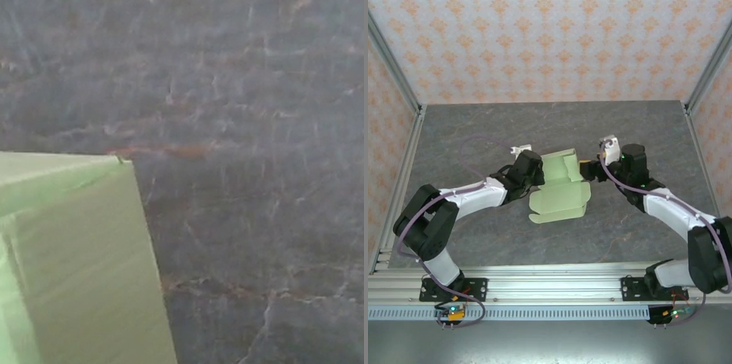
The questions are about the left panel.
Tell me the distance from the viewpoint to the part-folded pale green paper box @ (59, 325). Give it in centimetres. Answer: 11.8 cm.
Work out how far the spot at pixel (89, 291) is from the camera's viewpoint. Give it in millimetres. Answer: It's about 124 mm away.
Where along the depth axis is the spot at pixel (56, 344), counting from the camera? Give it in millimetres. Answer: Somewhere near 118 mm.
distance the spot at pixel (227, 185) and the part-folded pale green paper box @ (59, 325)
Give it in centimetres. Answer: Approximately 21.7 cm.
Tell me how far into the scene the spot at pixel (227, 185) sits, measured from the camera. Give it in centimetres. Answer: Around 32.6 cm.
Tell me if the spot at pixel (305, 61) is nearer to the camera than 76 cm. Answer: yes
